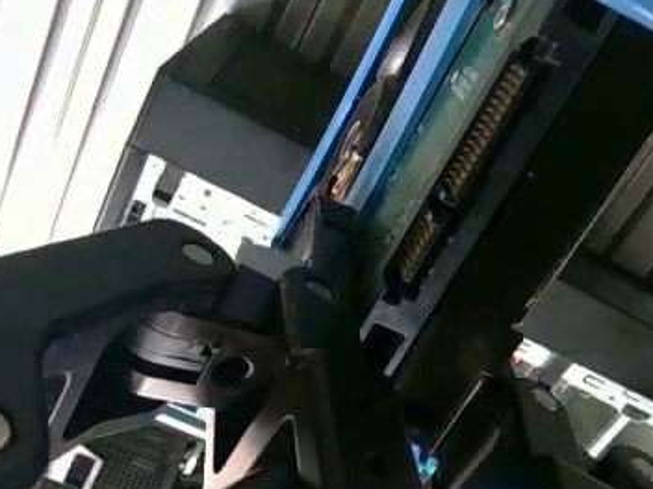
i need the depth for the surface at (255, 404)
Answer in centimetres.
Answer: ~11.0 centimetres
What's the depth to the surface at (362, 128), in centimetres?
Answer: ~18.8 centimetres
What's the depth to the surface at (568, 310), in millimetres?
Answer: ~347 millimetres
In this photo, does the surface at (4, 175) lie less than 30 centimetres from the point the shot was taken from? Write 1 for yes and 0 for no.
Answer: 0
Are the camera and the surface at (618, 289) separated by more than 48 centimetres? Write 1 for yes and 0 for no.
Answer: 0
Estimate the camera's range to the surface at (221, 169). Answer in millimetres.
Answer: ~328 millimetres
